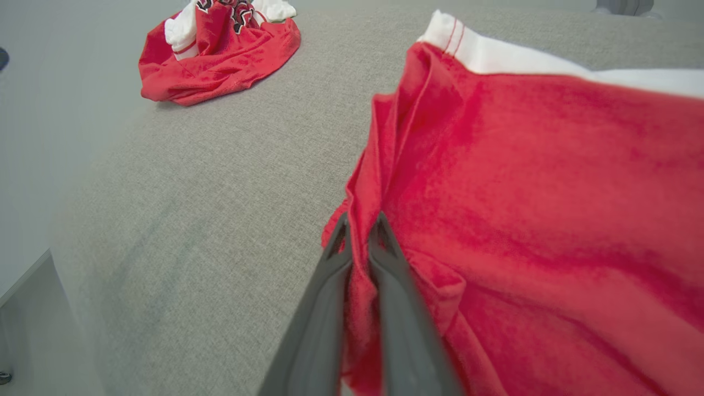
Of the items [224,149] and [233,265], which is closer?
[233,265]

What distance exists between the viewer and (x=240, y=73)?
300mm

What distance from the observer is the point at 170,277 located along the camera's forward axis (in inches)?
7.65

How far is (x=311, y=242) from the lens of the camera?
0.549 feet

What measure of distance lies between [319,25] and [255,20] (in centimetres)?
10.3

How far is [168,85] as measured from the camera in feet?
0.997

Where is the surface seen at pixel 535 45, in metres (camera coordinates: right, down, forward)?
(0.145, -0.120, 0.210)

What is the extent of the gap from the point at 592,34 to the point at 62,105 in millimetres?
1031

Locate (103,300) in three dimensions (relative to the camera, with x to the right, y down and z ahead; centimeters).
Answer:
(-20.4, 8.5, 21.5)

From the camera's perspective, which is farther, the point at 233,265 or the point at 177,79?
the point at 177,79

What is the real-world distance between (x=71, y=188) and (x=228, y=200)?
0.936ft

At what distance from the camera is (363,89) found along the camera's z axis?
23.3cm

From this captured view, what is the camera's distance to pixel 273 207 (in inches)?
7.53

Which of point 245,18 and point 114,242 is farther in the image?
point 245,18

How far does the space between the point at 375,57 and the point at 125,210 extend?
0.920 ft

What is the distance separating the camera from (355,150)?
19.6cm

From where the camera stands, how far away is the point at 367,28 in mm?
302

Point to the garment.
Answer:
(528, 181)
